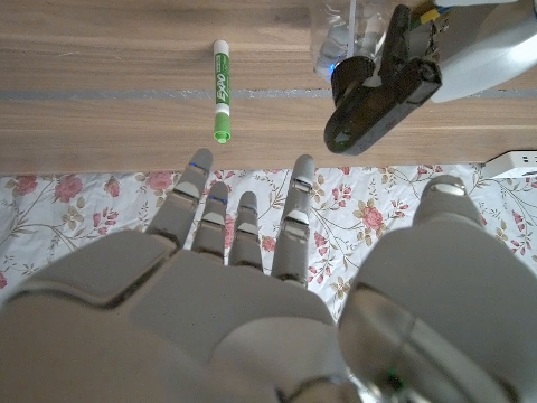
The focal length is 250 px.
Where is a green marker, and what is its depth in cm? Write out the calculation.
Location: (220, 48)
Edge pixels: (222, 40), (222, 142)
Size in the image = 142 - 40 = 102 px
True size ≈ 12.1 cm
Distance = focal length × true size / size in the image = 250 × 12.1 / 102 = 29.7 cm
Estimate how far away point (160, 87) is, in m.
0.36
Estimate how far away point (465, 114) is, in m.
0.48
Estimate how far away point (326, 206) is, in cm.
64.4
